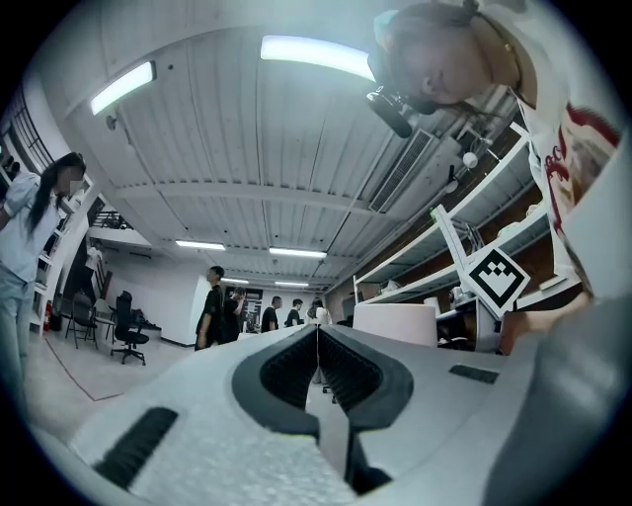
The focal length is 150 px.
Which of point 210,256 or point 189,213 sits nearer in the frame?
point 189,213

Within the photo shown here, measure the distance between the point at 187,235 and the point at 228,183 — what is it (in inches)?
95.53

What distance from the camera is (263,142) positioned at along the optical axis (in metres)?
1.553

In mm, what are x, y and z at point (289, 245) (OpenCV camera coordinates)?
(-699, -182, 3795)

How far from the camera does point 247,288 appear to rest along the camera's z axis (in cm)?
563.8

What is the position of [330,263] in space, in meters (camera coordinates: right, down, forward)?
(0.418, 0.337, 4.640)

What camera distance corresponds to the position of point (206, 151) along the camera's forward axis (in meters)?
1.520

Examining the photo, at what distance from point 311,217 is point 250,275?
3950mm

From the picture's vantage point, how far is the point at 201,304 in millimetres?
4549

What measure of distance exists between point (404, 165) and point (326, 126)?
3.452ft

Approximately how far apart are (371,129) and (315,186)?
1.119 metres

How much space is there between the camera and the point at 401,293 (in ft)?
5.761

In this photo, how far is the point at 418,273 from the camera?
7.122 feet

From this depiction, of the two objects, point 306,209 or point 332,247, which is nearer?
point 306,209

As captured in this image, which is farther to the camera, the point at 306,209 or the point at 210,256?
the point at 210,256

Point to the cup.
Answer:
(395, 321)

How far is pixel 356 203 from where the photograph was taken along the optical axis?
2357 millimetres

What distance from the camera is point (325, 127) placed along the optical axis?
1.432 metres
